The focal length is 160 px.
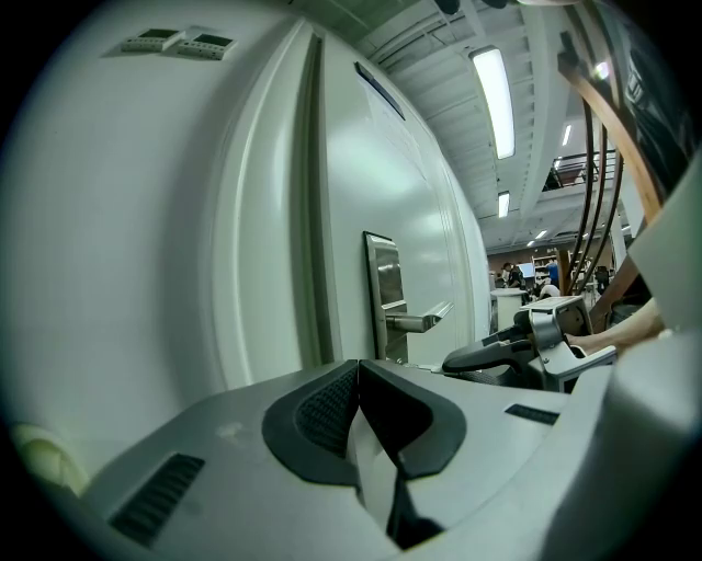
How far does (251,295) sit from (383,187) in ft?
0.88

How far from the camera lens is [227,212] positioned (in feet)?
0.36

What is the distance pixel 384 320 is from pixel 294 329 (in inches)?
4.37

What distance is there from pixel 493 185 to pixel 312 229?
3.17 meters

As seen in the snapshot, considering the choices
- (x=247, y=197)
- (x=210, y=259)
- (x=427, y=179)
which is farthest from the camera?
(x=427, y=179)

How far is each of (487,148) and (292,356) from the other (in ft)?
8.48

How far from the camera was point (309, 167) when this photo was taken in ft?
0.57

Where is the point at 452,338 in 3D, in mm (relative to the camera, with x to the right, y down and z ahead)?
(335, 203, 511)

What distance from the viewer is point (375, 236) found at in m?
0.23

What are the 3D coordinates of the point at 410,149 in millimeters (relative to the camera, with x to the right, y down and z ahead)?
(183, -436, 455)

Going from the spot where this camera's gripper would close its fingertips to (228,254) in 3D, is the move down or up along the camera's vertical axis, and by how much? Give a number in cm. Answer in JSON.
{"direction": "up", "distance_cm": 7.3}

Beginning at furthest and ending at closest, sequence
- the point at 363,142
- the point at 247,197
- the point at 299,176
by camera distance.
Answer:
the point at 363,142, the point at 299,176, the point at 247,197

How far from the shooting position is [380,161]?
0.28 meters

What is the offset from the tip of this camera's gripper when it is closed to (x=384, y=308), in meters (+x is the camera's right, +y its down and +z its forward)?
(0.029, -0.017, 0.098)

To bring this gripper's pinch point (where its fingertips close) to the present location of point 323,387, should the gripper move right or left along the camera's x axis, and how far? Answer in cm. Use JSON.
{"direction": "left", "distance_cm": 2.4}

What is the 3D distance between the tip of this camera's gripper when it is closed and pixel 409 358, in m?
0.20

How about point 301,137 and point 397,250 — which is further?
point 397,250

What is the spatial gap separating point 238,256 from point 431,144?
1.19 meters

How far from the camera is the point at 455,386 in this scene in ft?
0.21

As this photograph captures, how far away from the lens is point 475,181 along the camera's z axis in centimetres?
196.0

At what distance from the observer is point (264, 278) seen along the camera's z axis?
133 mm

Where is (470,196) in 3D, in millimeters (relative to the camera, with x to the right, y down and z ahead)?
(1964, -1435, 2351)

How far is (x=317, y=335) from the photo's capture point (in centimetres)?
16.2

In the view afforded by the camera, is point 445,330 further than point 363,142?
Yes

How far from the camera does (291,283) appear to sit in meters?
0.15

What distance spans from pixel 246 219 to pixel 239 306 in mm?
74
